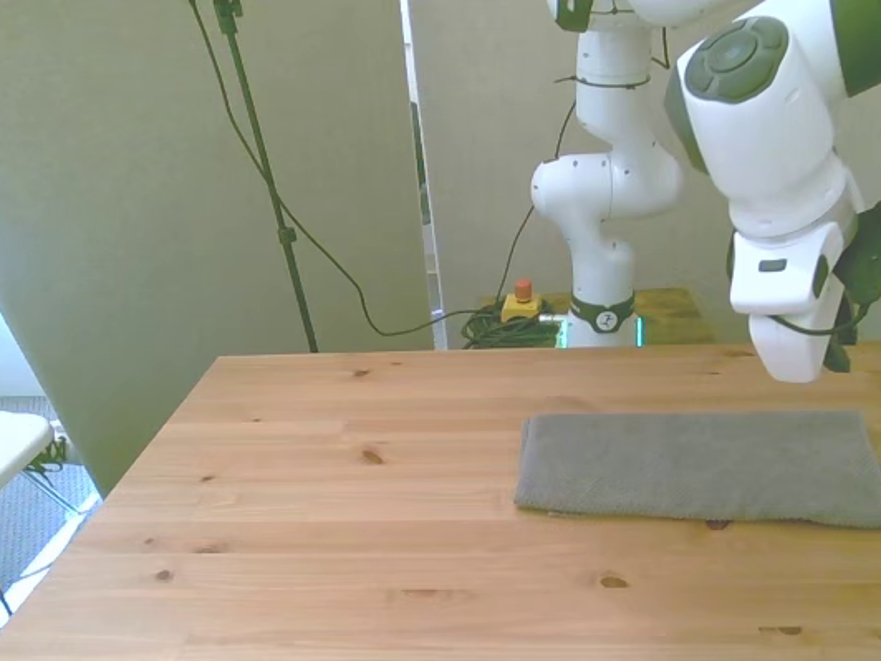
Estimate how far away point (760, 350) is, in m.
0.537
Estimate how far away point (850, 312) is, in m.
0.625
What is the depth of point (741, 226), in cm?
51.3
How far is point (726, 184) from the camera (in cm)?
48.0
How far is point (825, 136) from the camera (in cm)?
44.8
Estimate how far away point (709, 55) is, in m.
0.440
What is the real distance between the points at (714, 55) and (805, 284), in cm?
17.3
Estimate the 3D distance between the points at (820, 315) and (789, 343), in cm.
5.2
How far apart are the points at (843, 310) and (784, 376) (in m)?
0.124
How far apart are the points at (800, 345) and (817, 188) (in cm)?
11.7
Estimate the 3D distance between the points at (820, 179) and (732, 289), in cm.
9.9
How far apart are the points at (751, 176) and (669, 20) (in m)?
0.314
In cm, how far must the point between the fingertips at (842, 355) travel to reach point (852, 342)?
1.6
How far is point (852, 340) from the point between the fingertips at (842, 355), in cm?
1.7
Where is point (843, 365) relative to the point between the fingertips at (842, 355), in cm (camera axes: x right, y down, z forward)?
-0.9, 1.1, -2.0
